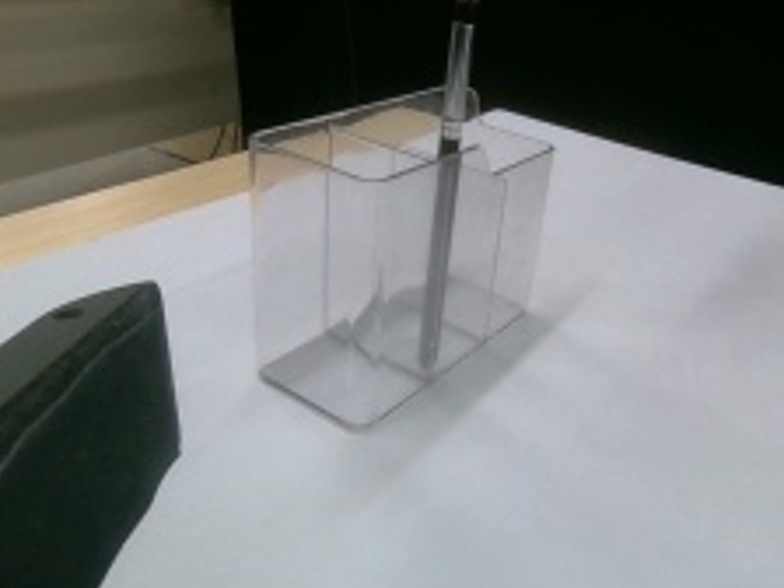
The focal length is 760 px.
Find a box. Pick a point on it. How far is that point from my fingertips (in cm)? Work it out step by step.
Where the fingertips would meet: at (531, 310), depth ≈ 11.4 cm
Box: at (400, 267), depth ≈ 26.3 cm
Forward = object depth − fingertip depth = 26.3 − 11.4 = 14.9 cm
Right of the fingertips ≈ -3.2 cm
Down from the fingertips ≈ -0.5 cm
Distance = √(forward² + right² + down²) = √(14.9² + (-3.2)² + (-0.5)²) = 15.2 cm
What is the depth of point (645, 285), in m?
0.416
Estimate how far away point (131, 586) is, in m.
0.213
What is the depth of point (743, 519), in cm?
26.4
